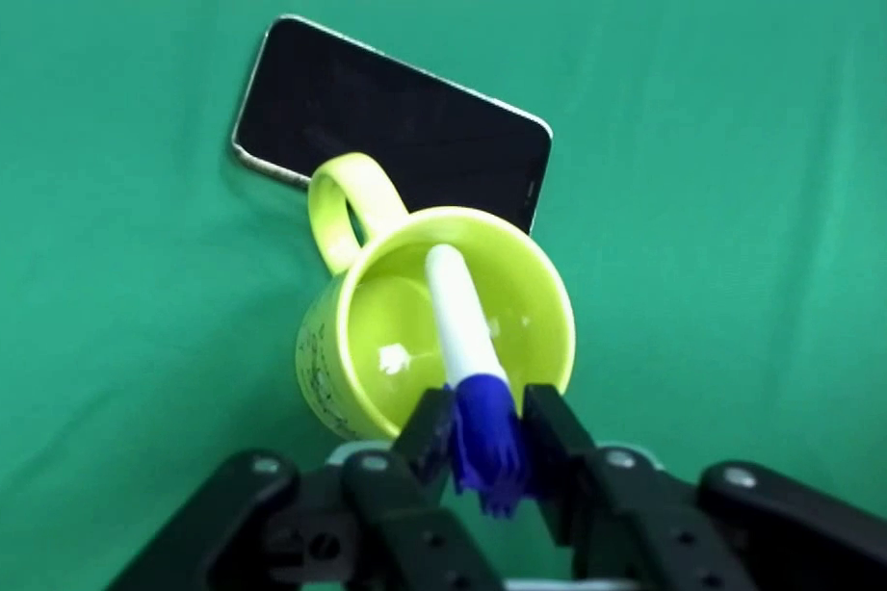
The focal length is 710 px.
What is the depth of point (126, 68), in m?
0.309
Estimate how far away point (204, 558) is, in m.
0.099
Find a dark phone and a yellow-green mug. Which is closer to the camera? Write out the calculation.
Dark phone: at (340, 99), depth ≈ 32.6 cm
Yellow-green mug: at (370, 364), depth ≈ 25.8 cm
Compare the depths: 25.8 < 32.6
Closer to the camera: yellow-green mug
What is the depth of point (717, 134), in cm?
38.6
